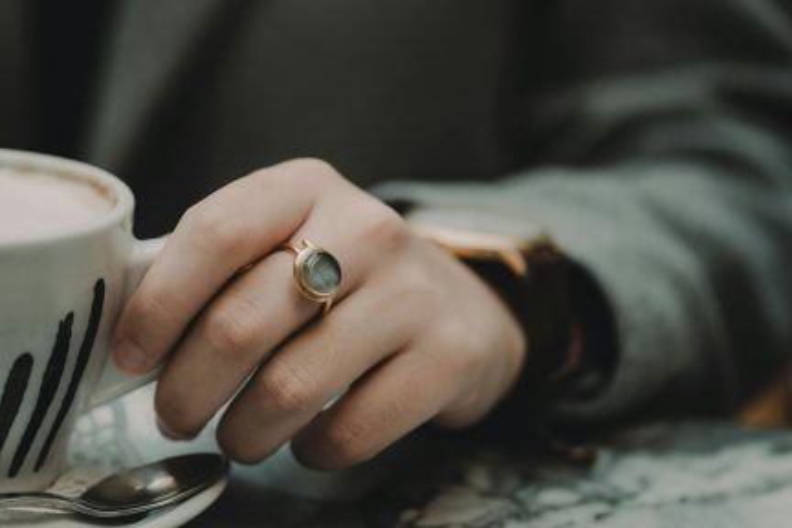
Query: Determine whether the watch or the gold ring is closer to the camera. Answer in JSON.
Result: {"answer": "gold ring"}
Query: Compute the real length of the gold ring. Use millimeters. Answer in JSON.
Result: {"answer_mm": 19}
